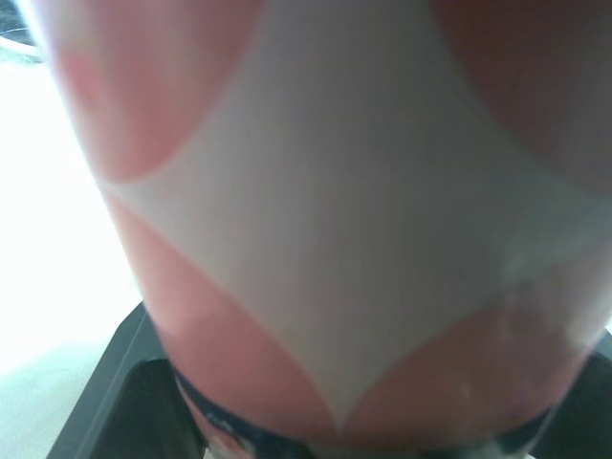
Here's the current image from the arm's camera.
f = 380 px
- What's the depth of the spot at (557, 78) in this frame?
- approx. 3.8 centimetres
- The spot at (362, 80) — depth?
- approx. 3.8 centimetres
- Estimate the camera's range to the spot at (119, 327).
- approx. 6.7 centimetres
